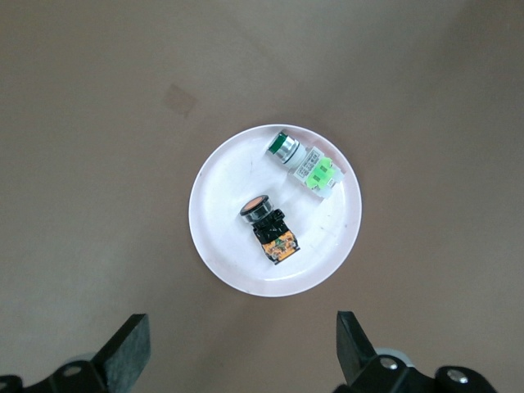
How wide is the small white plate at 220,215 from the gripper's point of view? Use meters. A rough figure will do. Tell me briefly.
The real-world width of the small white plate at 220,215 is close to 0.19 meters.
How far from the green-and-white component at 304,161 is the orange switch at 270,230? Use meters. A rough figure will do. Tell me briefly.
Between the orange switch at 270,230 and the green-and-white component at 304,161, the distance is 0.08 meters.
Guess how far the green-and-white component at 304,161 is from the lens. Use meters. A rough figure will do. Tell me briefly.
From the viewpoint of this photo, the green-and-white component at 304,161 is 0.32 meters away.
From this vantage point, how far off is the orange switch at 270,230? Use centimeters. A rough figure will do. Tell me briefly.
The orange switch at 270,230 sits 32 centimeters from the camera.
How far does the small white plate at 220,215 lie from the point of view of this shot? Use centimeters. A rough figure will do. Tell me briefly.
The small white plate at 220,215 is at a depth of 34 centimeters.
